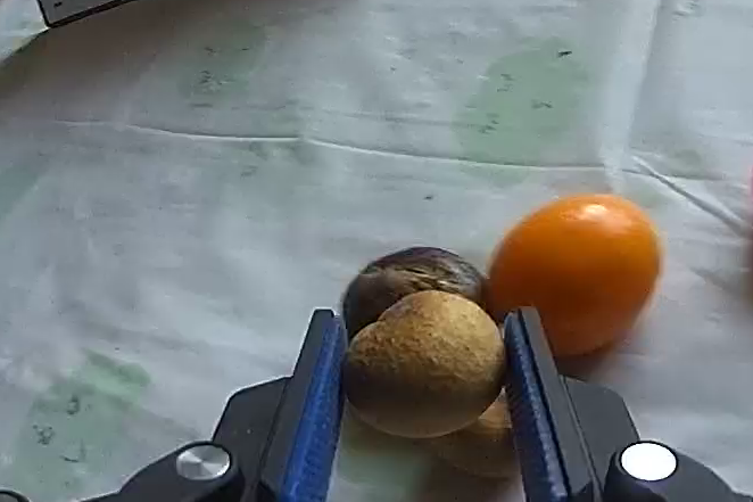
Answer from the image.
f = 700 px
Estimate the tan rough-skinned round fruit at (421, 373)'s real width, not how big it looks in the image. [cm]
Approx. 2.7 cm
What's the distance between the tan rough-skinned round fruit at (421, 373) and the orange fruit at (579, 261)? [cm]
Approx. 6.1 cm
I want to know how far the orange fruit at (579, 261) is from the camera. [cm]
Approx. 15.6 cm
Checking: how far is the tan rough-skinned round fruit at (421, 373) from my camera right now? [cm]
Approx. 10.7 cm
